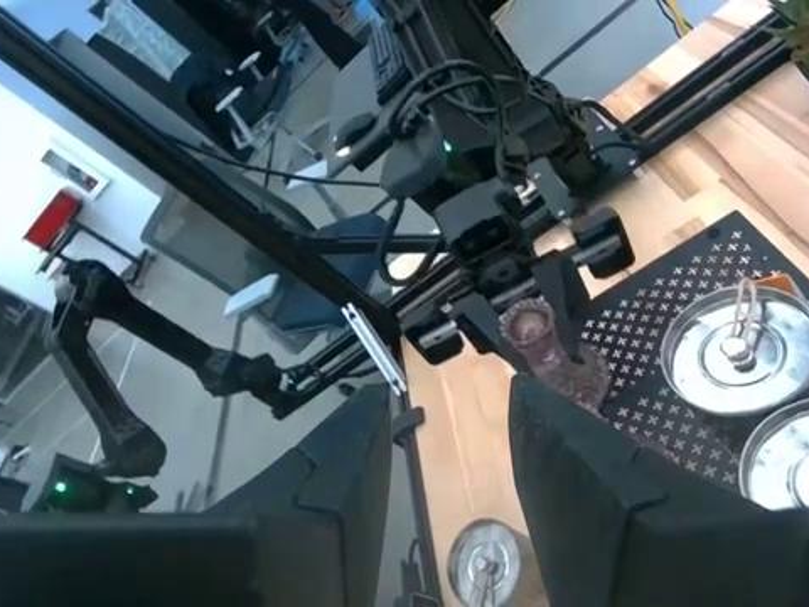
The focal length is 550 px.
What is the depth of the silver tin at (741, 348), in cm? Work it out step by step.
Real span ≈ 7.3 cm
Edges: (707, 295), (780, 407)
Span in the image = sqrt((780 - 707)^2 + (407 - 295)^2) = 134 px
Depth = focal length * real span / span in the image = 550 * 7.3 / 134 = 30.0 cm
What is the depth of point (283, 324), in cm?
219.9
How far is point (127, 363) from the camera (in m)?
4.76
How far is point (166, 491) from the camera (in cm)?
297.3
